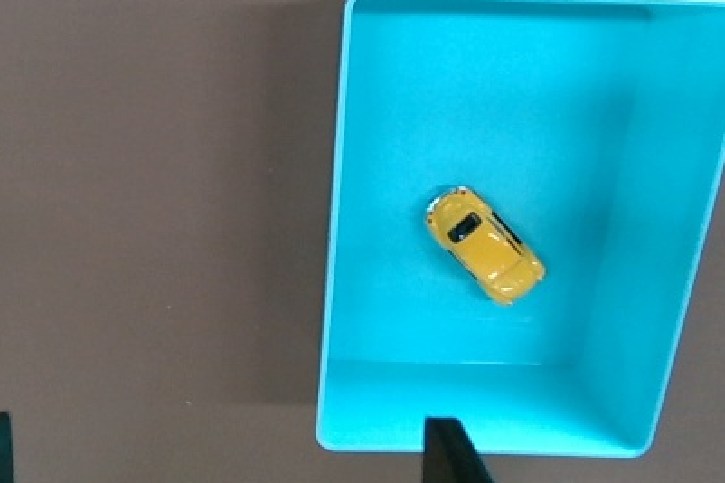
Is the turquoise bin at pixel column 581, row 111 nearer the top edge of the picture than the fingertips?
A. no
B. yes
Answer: B.
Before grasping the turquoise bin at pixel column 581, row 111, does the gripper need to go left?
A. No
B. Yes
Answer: A.
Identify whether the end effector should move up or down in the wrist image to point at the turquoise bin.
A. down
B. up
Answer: B.
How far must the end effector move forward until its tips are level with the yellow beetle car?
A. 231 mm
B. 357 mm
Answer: B.
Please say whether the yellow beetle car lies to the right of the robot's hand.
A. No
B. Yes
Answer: B.
